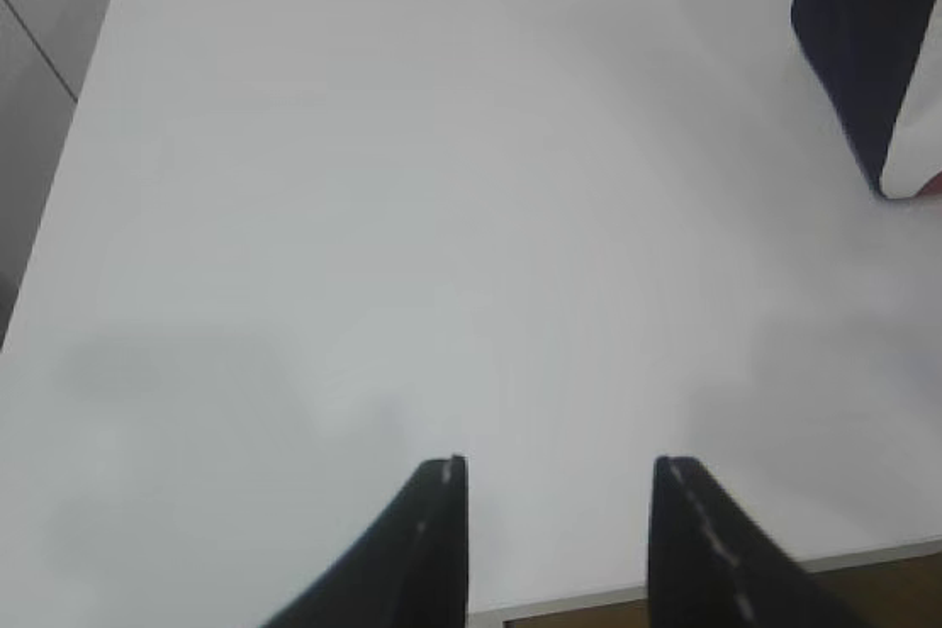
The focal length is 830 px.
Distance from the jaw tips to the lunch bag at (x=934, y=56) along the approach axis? About 25.4cm, forward only.
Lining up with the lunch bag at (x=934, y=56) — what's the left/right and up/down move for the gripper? Adjust 15.3cm to the right and 4.5cm up.
